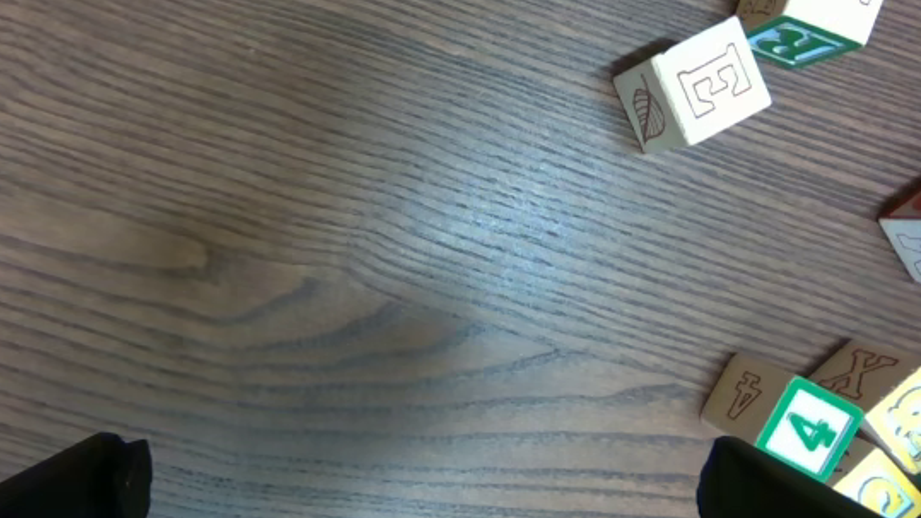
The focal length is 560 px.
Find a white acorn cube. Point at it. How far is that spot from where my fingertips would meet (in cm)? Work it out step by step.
Where the fingertips would meet: at (398, 468), depth ≈ 9.5 cm
White acorn cube: at (692, 91), depth ≈ 17.2 cm
Ahead = object depth - fingertip depth = 17.2 - 9.5 = 7.7 cm
Right of the fingertips ≈ 9.1 cm
Down from the fingertips ≈ -9.0 cm
Distance = √(ahead² + right² + down²) = √(7.7² + 9.1² + (-9.0)²) = 14.9 cm
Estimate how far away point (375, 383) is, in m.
0.20
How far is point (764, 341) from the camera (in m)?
0.21
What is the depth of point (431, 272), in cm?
20.2
